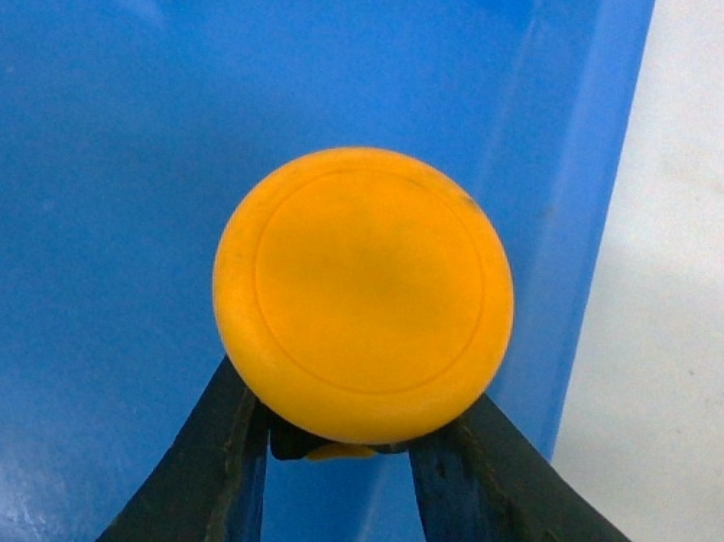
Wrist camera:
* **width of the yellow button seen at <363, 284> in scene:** 0.04 m
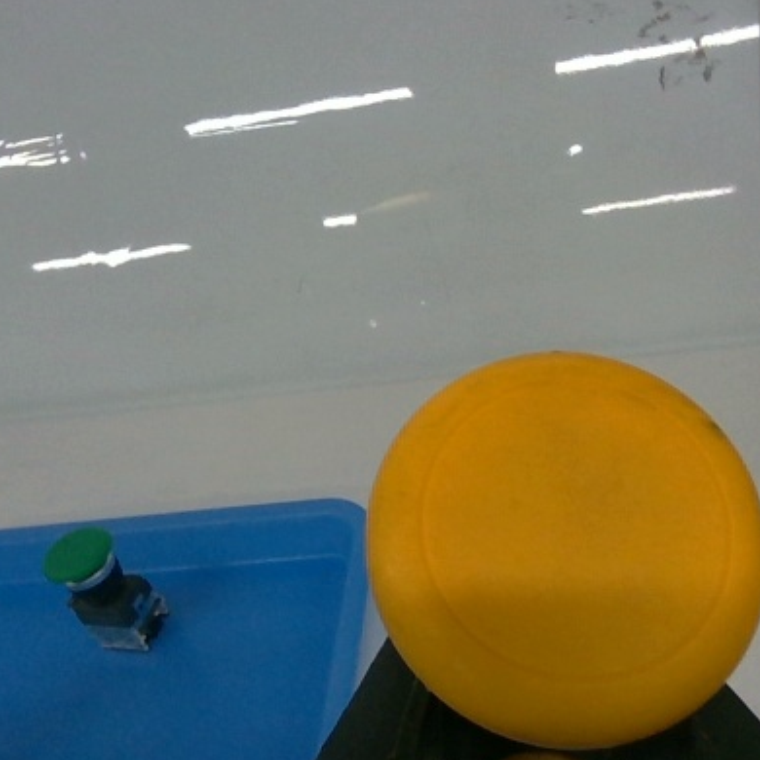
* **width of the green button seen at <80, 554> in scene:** 0.04 m
